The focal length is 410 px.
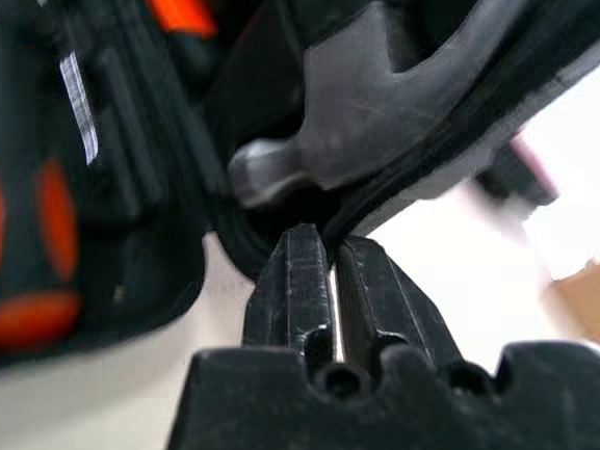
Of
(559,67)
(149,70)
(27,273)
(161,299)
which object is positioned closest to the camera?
(559,67)

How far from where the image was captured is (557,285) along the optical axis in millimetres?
459

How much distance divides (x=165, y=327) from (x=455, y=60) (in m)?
0.11

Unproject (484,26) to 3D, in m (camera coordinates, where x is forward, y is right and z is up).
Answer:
(0.089, 0.040, 0.043)

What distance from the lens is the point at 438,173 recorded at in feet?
0.31

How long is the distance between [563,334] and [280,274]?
490mm

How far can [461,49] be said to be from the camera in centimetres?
9.1

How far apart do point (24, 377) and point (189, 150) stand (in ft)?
0.29

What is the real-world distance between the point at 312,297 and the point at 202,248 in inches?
3.19

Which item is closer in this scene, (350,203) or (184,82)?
(350,203)

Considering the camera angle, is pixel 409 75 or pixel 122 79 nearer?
pixel 409 75

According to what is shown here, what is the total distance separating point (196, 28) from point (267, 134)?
61 mm

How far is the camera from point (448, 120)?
3.55 inches

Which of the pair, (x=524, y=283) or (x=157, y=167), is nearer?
(x=157, y=167)

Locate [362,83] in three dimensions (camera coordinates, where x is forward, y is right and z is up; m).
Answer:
(0.101, 0.015, 0.035)

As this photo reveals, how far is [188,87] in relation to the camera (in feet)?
0.53

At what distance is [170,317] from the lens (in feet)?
0.43

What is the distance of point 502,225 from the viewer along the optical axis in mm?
501

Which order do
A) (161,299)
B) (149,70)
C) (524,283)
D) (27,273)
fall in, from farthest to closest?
1. (524,283)
2. (149,70)
3. (161,299)
4. (27,273)

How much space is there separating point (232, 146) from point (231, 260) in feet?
0.14

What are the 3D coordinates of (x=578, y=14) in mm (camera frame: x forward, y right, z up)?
(77, 52, 40)

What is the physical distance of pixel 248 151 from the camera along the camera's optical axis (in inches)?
5.51

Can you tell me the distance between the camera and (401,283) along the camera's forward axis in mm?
80
